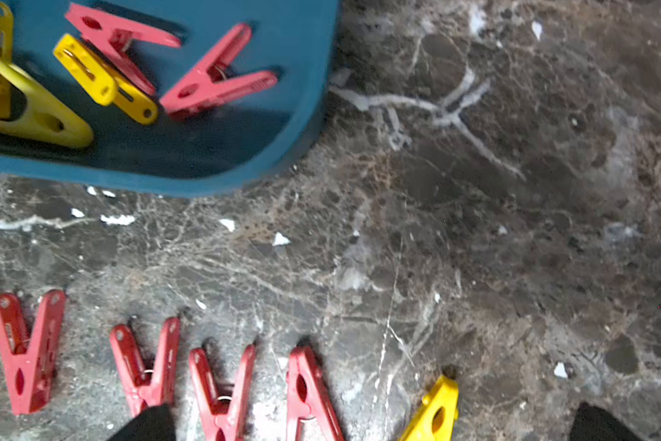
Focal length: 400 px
How far should I advance the hand so its fingertips are level with the red peg at pixel (310, 403)? -> 6.5 cm
need to line the fingers up with the red peg at pixel (310, 403), which way, left or right? -> left
